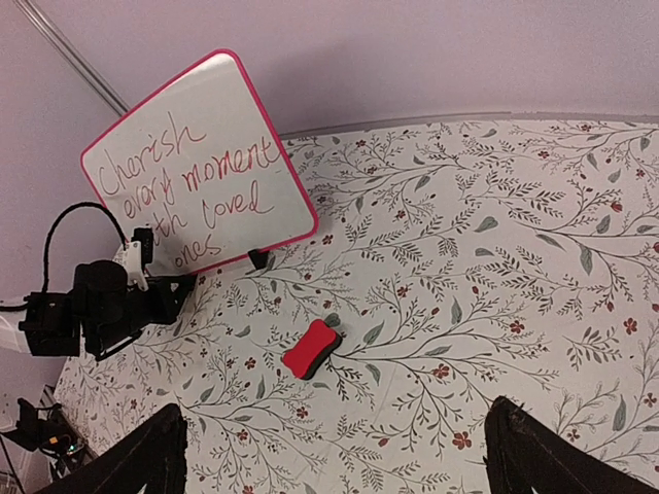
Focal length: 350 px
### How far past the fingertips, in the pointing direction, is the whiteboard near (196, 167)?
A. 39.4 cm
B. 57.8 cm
A

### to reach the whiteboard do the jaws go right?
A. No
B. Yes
A

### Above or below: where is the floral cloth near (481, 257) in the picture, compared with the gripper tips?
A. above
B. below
A

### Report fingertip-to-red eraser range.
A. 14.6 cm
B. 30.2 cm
B

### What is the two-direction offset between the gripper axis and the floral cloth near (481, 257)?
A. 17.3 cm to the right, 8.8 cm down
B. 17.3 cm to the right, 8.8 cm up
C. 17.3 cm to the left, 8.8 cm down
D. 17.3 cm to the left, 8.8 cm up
A

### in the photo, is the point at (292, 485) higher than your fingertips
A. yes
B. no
B

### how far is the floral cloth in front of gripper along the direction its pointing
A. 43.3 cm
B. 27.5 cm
B

